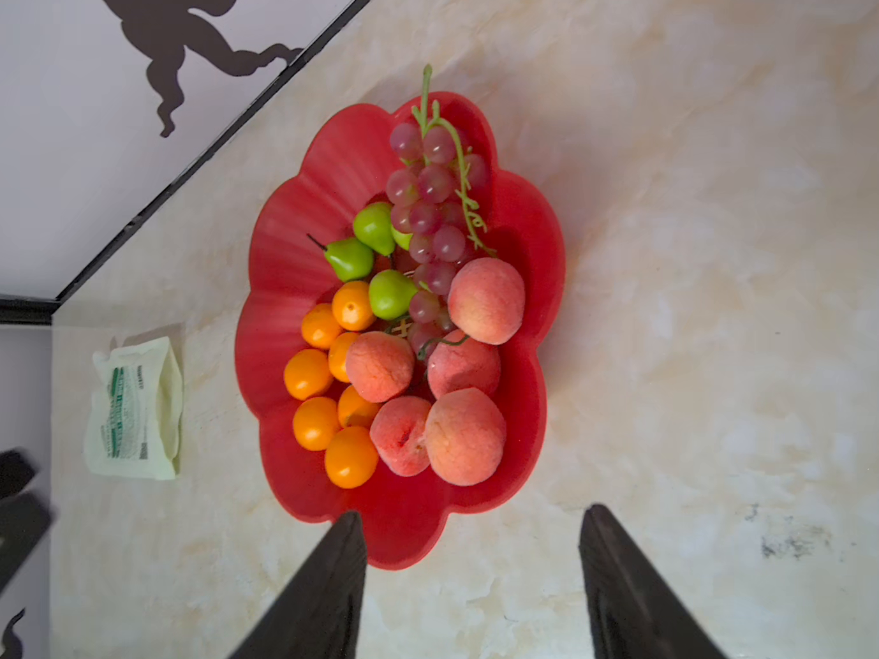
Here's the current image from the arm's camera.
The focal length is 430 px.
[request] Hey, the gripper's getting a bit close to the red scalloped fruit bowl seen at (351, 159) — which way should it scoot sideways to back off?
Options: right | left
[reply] right
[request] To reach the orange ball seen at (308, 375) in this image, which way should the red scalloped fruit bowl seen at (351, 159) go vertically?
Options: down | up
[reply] down
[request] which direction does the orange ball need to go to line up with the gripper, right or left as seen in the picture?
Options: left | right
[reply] right
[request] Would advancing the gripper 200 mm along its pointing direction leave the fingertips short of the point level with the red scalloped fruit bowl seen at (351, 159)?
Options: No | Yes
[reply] Yes
